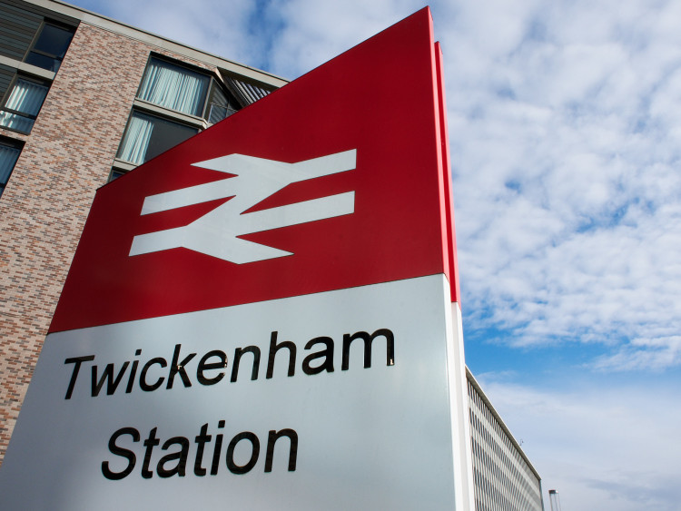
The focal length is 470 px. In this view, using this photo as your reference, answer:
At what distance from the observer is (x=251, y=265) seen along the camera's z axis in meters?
3.09

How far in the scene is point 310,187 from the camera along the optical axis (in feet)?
10.3

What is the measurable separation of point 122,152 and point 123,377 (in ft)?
33.6

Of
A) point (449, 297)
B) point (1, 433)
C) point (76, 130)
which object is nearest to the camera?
point (449, 297)

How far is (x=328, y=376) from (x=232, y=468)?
2.25 feet

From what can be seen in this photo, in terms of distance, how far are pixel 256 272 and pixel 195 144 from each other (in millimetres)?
1620

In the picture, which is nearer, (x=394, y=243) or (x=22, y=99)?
(x=394, y=243)

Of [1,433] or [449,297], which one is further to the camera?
[1,433]

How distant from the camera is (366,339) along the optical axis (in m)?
2.45

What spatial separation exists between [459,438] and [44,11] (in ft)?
51.2

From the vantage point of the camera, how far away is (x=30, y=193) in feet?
34.3

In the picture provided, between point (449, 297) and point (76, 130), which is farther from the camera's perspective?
point (76, 130)

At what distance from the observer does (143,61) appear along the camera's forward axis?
13.2 metres

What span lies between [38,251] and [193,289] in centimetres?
856

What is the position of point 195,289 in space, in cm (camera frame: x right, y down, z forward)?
(-99, 24, 324)

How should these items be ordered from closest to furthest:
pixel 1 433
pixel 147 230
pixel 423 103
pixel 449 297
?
pixel 449 297 → pixel 423 103 → pixel 147 230 → pixel 1 433

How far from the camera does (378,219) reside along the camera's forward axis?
272 cm

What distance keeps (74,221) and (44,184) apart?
1115 millimetres

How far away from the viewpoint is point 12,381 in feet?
28.8

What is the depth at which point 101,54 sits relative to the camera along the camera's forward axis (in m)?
12.8

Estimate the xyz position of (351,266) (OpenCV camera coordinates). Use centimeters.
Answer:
(6, 6, 269)

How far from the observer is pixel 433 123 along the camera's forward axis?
9.50 ft

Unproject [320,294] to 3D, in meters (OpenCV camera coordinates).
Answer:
(-0.12, 0.22, 2.71)
